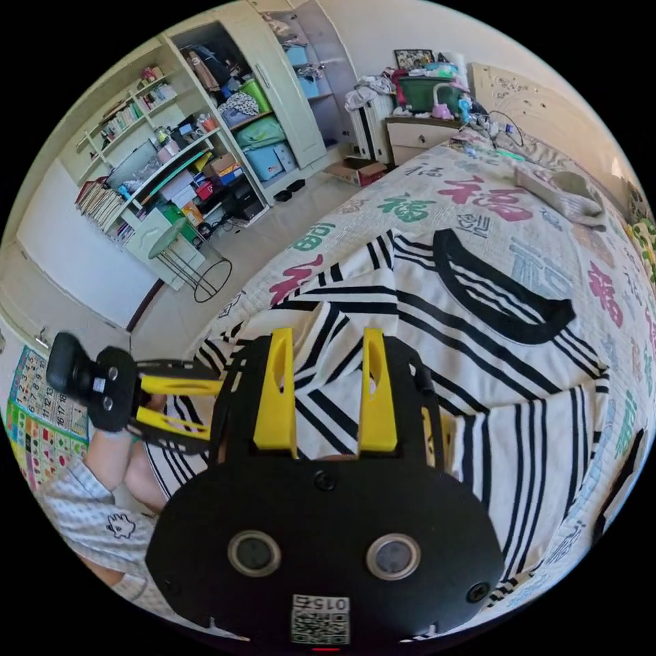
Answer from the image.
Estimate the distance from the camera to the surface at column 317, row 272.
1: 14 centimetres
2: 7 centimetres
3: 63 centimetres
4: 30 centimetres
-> 4
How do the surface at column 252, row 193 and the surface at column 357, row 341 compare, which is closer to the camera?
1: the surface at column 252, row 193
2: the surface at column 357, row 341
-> 2
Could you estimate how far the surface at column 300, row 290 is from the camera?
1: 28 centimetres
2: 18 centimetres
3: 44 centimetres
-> 1
